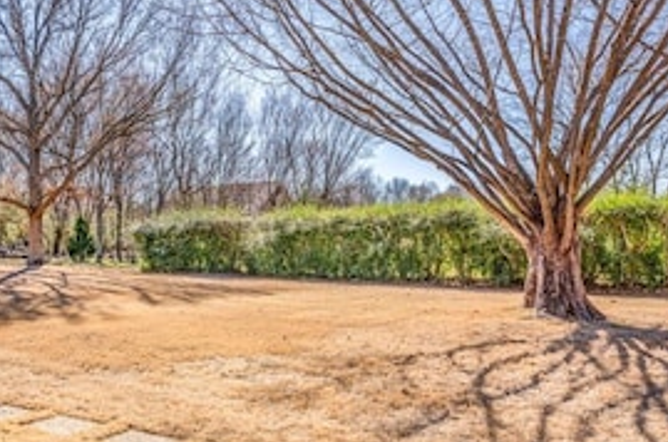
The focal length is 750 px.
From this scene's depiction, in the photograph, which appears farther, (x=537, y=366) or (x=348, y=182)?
(x=348, y=182)

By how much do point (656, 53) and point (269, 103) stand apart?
2926cm

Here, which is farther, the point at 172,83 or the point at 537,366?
the point at 172,83

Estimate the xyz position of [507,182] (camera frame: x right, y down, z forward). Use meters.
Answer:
(2.06, -0.46, 9.84)

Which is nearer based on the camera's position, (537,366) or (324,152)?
(537,366)

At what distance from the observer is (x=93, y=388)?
17.2 feet

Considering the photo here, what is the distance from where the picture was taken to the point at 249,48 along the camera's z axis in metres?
10.1

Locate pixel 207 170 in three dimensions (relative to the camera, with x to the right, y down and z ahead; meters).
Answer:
(-6.19, -2.46, 35.71)

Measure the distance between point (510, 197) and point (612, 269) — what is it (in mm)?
5567

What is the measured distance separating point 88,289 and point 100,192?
19.0 m

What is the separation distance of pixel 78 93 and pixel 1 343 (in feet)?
47.5

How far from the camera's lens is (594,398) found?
17.6 ft

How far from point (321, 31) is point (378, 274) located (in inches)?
326

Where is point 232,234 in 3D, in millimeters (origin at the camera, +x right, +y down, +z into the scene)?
(-2782, 371, 19963)

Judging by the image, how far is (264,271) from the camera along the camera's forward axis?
19.2m

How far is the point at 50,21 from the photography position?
1965 cm

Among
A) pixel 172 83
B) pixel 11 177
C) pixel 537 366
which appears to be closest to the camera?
pixel 537 366

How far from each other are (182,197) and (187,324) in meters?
26.4

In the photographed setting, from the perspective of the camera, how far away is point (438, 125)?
964 cm

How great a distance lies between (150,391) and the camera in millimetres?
5221

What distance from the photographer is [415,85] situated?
939 centimetres

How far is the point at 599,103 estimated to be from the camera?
28.7ft

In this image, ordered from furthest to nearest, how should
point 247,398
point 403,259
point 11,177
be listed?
point 11,177
point 403,259
point 247,398
